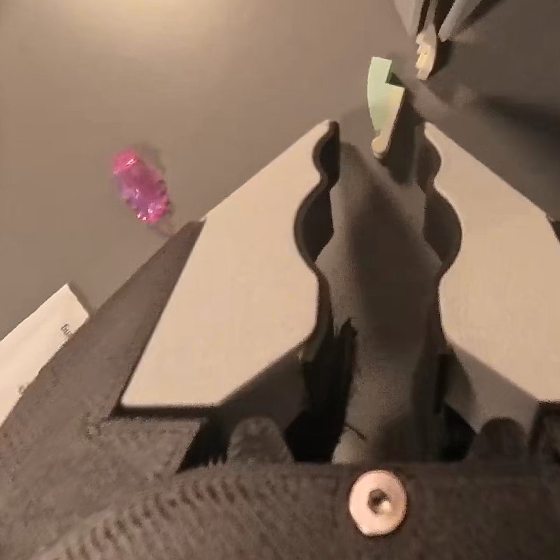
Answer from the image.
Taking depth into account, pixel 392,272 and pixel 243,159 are 6.1 cm apart.
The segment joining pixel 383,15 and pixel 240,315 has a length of 12.2 cm.
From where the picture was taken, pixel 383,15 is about 14.6 cm away.
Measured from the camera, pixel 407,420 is 14.3 cm away.
